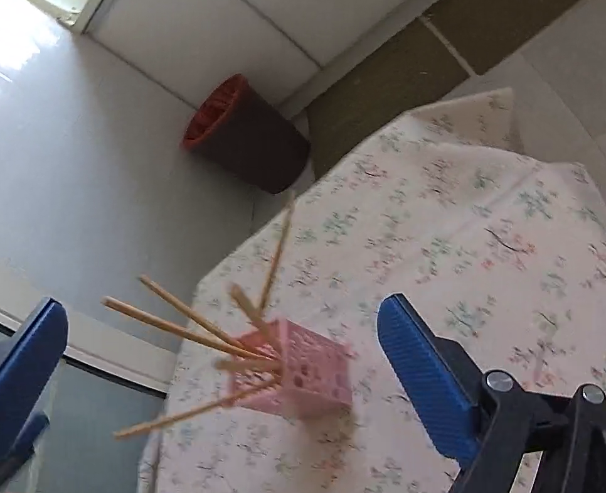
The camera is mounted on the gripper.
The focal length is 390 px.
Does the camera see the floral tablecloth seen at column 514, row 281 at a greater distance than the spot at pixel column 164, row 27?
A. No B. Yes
A.
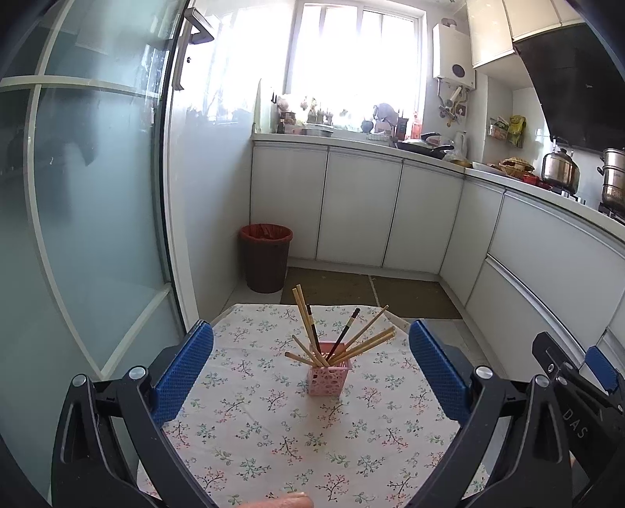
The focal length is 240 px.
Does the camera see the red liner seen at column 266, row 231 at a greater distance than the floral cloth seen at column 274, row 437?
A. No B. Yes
B.
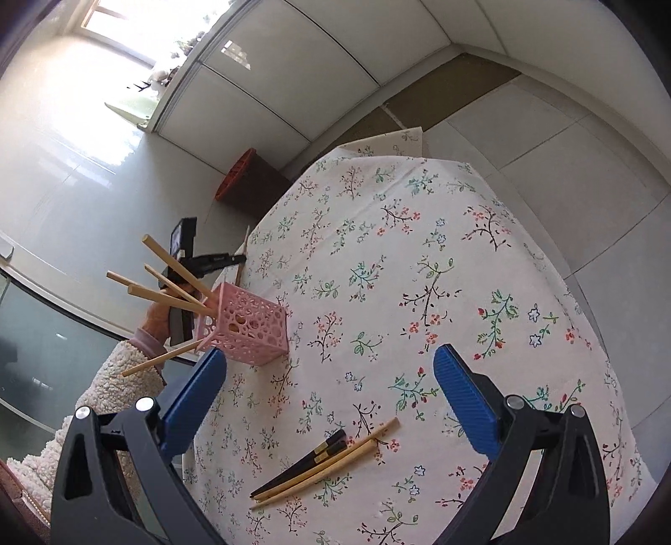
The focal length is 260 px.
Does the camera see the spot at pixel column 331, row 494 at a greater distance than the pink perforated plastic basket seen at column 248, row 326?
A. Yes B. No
B.
